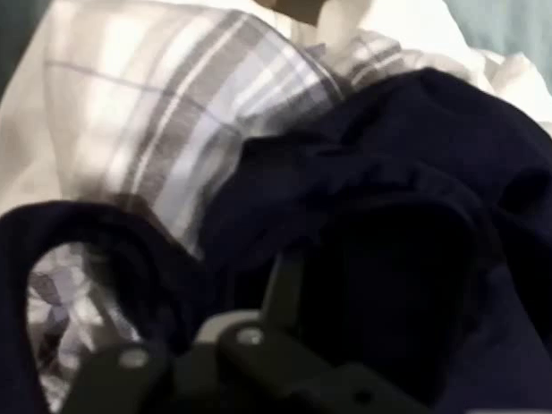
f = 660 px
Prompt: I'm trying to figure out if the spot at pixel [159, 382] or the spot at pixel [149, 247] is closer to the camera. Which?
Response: the spot at pixel [159, 382]

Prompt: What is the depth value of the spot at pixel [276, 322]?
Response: approx. 124 mm

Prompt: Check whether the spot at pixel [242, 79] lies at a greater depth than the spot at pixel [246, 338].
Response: yep

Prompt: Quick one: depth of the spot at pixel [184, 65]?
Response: approx. 205 mm

